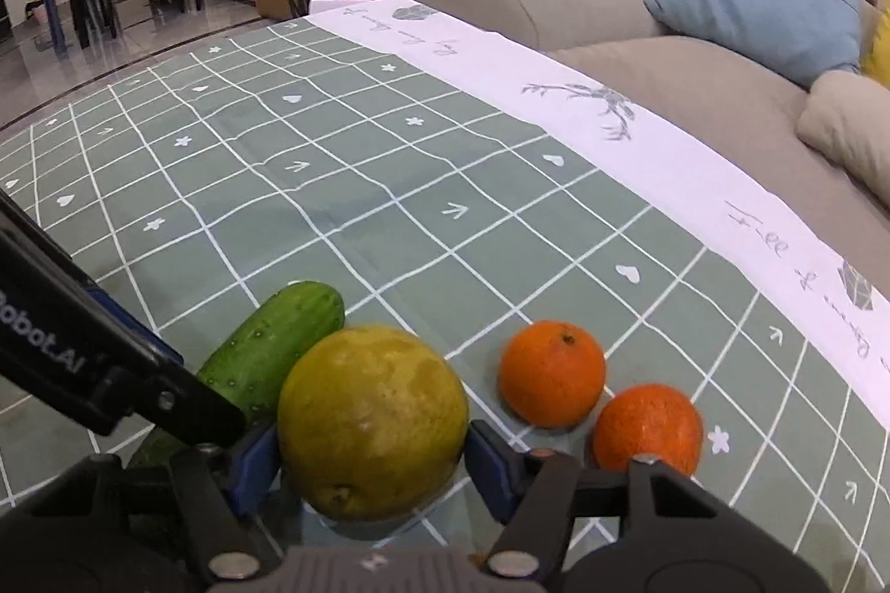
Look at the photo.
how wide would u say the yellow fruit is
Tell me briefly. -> Measured across, the yellow fruit comes to 5.2 cm.
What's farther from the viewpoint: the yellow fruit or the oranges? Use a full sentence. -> Looking at the yellow fruit and the oranges, the one further back is the oranges.
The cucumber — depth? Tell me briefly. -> The camera is separated from the cucumber by 15.8 cm.
